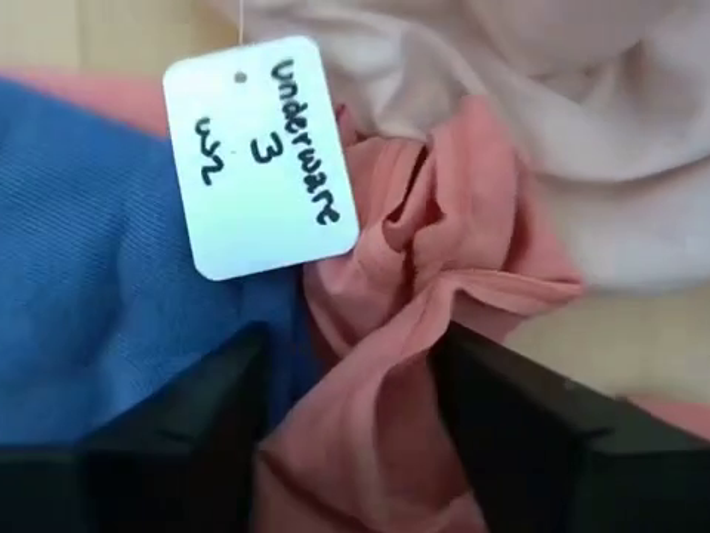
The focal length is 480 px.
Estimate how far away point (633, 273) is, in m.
0.12
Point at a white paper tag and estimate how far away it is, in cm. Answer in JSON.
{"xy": [269, 209], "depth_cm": 9.4}
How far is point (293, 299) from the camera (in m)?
0.10
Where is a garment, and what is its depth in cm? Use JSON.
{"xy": [630, 86], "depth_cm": 11.6}
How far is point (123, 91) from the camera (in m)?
0.11
